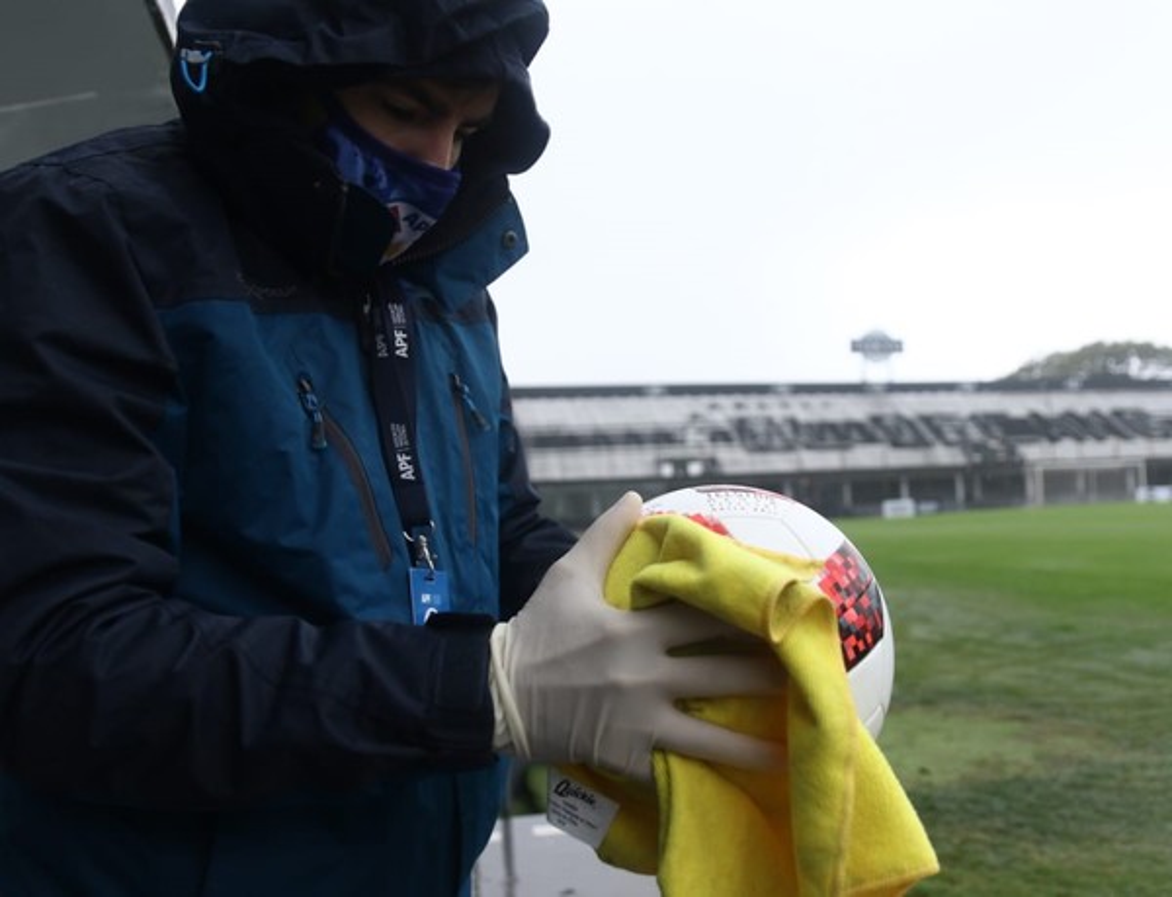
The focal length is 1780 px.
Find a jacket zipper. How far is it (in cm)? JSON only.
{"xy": [350, 460], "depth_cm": 123.0}
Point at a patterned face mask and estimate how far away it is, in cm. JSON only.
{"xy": [387, 176], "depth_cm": 131.0}
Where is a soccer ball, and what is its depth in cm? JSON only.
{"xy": [831, 577], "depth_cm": 131.3}
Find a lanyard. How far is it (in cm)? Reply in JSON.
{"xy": [401, 419], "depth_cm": 127.9}
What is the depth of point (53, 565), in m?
1.067
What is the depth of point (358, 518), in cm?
121.9
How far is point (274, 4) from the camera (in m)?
1.208
